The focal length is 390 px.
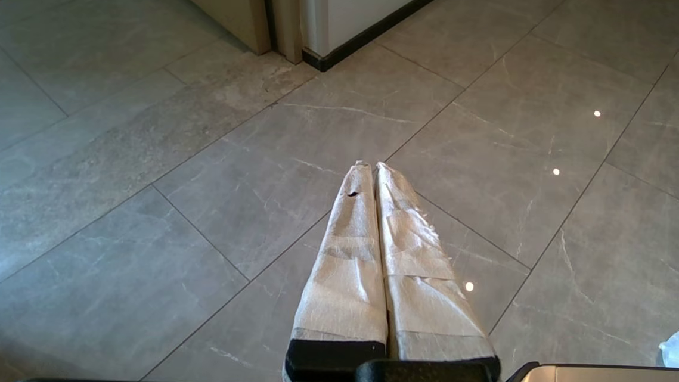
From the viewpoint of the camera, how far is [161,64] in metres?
1.226

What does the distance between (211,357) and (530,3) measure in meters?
1.595

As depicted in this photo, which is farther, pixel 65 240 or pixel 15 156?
pixel 15 156

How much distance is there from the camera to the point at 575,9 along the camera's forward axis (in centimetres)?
145.3

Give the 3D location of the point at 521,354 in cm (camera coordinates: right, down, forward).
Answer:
(33.4, 30.0, 70.7)

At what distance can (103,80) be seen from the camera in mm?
1179

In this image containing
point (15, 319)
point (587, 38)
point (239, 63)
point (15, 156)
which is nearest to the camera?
point (15, 319)

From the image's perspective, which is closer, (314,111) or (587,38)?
(314,111)

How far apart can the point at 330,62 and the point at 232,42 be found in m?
0.365

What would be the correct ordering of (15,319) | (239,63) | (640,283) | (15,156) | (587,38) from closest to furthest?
(15,319)
(640,283)
(15,156)
(239,63)
(587,38)

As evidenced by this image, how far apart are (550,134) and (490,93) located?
0.210m

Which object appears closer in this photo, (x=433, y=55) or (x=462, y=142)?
(x=462, y=142)

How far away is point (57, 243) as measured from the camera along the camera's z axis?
0.833 m

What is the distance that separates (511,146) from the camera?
102.0 cm

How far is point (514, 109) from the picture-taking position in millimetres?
1108

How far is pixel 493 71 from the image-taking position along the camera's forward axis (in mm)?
1215

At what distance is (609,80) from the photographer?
119.8cm

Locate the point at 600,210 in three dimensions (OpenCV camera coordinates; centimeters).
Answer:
(60.9, 4.5, 90.3)

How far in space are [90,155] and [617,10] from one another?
1839 millimetres

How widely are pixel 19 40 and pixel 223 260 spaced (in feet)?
3.906

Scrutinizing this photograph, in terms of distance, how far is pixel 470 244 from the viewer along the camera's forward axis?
843 mm

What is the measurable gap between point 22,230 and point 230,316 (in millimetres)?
532

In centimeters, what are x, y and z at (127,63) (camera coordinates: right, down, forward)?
(-67.8, -40.9, 123.2)
